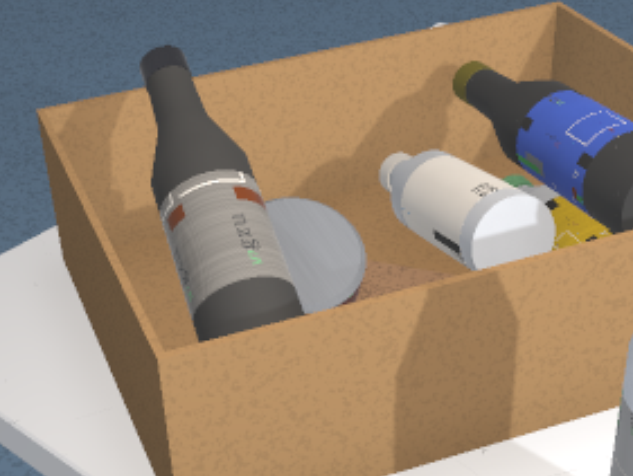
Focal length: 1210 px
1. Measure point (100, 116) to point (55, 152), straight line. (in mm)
69 mm.
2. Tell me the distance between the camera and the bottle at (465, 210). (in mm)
748 mm.
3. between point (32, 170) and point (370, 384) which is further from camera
Point (32, 170).
